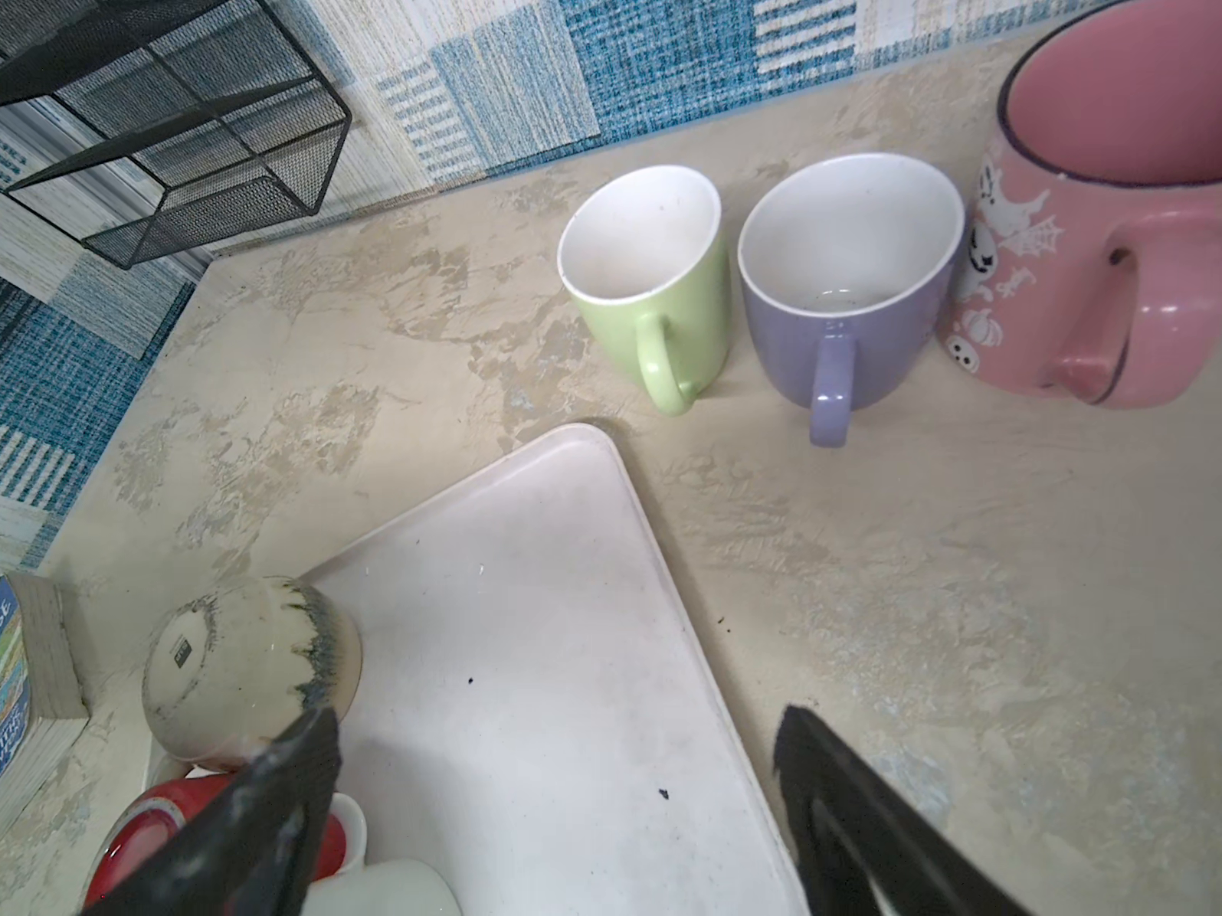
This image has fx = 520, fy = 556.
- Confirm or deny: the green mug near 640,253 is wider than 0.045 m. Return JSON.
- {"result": true}
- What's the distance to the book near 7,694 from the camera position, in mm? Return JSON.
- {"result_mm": 428}
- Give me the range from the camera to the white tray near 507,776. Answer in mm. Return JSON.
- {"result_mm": 266}
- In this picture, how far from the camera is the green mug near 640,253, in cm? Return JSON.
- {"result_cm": 30.0}
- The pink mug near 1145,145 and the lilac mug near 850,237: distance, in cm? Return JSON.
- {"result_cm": 10.4}
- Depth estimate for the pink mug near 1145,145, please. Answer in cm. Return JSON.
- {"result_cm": 20.5}
